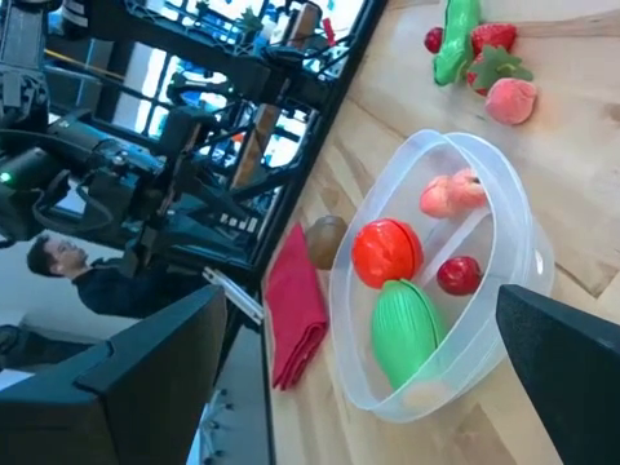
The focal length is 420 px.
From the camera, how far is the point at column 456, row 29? Close to 35 cm.
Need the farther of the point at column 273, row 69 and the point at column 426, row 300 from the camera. The point at column 273, row 69 is the more distant one.
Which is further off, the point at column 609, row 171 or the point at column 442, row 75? Farther: the point at column 442, row 75
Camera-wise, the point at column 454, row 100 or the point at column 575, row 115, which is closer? The point at column 575, row 115 is nearer the lens.
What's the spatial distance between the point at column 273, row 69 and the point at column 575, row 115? approx 50 cm
